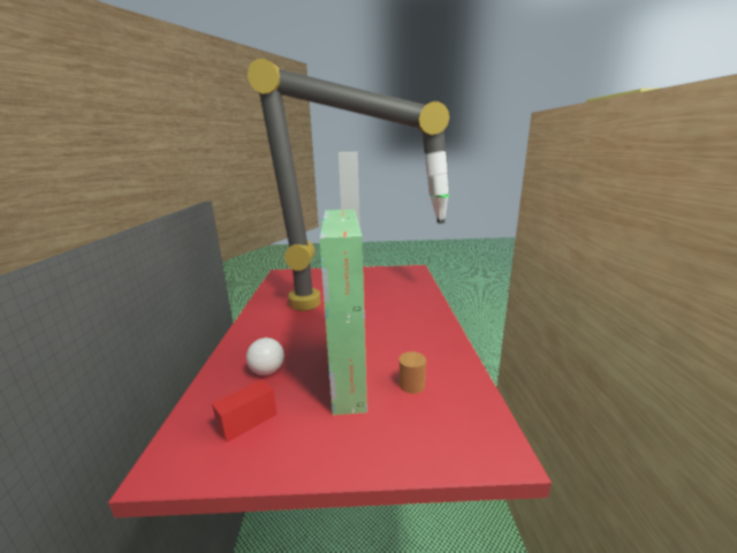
The z-distance from the camera to the point at (347,254) is 46.0 centimetres.
The distance from the block at (244,409) to the cylinder at (412,372) is 26.6 centimetres.
Seen from the camera, the ball at (265,356) lies at a depth of 62.0 centimetres.
The distance of the box at (344,310) from the ball at (265,356) is about 22.1 centimetres.
The cylinder at (412,372) has a depth from the camera of 57.9 centimetres.
The range from the camera to the block at (244,409) is 51.1 centimetres.
The z-distance from the camera to the box at (344,310) is 48.8 centimetres.
